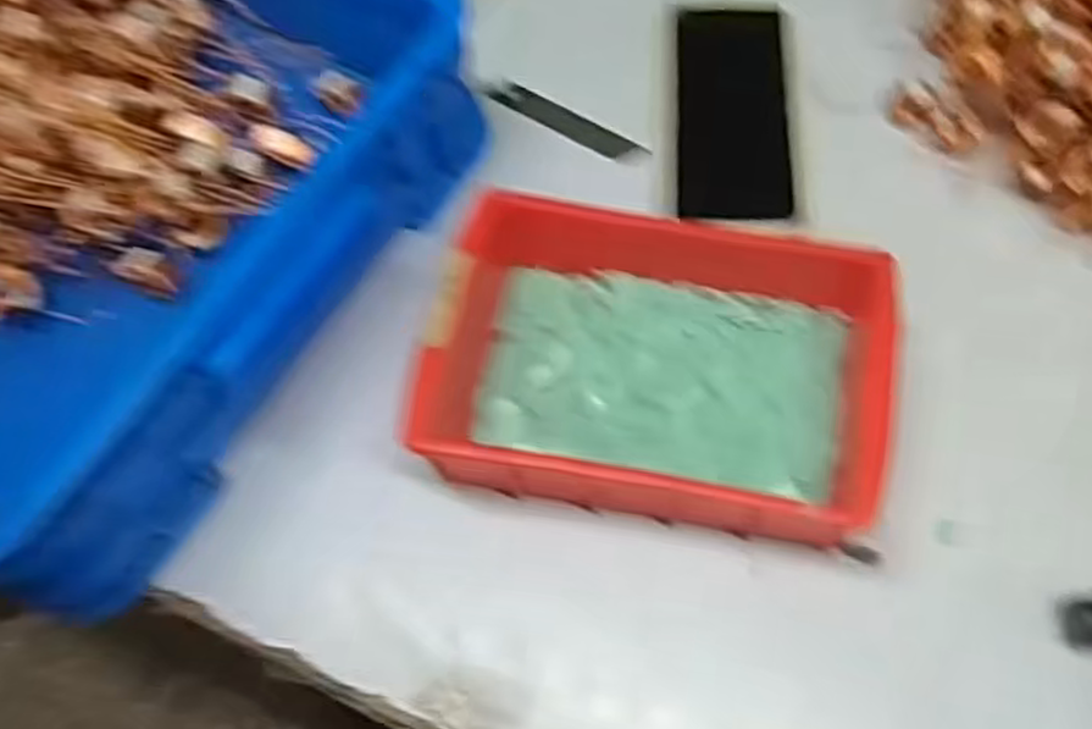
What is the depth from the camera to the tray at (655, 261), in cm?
41.0
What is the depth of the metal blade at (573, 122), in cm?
51.2
